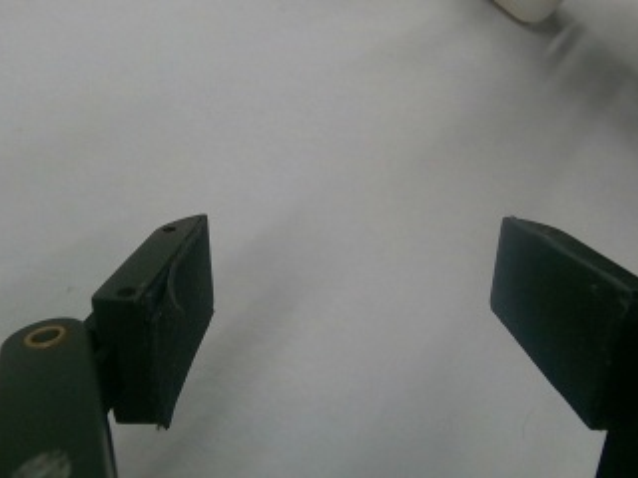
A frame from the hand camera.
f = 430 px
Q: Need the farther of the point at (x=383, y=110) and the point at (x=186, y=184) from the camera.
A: The point at (x=383, y=110).
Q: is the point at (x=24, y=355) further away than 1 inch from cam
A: Yes.
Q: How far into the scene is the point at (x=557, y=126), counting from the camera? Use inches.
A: 11 inches.
